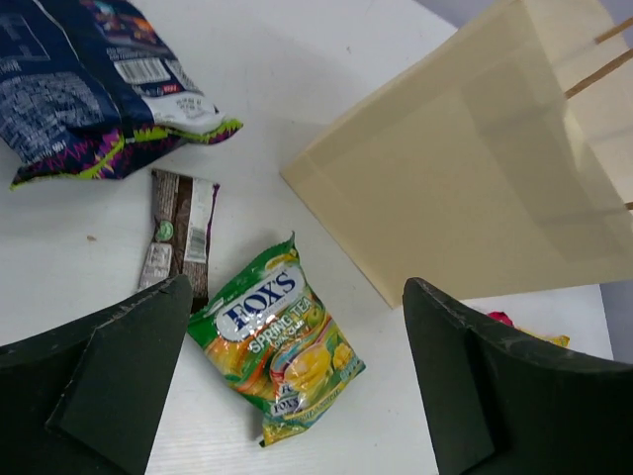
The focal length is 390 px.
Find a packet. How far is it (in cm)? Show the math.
Pixel: (267, 332)
Edges: (236, 277), (325, 411)
Size in the image = sqrt((325 - 236)**2 + (411 - 277)**2) = 161 px
Physical size ~ 14.6 cm
Distance = focal length * physical size / size in the image = 390 * 14.6 / 161 = 35.4 cm
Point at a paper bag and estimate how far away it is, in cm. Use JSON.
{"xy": [471, 180], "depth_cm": 28.4}
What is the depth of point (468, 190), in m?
0.29
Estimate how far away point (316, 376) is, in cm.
34.8
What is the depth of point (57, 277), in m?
0.30
